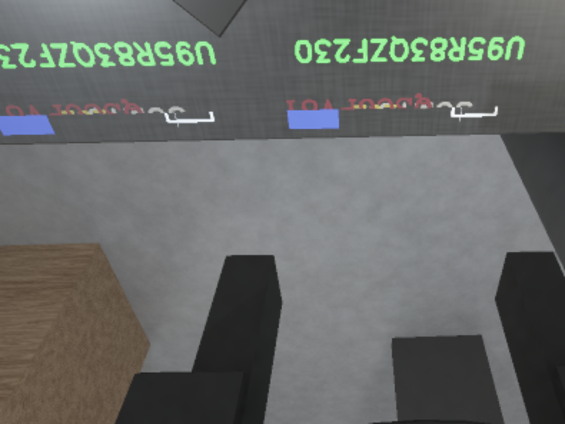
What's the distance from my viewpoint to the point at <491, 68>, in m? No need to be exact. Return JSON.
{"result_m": 0.2}
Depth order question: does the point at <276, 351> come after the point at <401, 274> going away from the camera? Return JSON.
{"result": true}
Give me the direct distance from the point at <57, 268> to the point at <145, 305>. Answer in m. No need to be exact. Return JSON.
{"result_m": 0.3}
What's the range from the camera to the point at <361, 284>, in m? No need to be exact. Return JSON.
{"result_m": 1.6}
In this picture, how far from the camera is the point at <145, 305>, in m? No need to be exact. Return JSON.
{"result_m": 1.8}
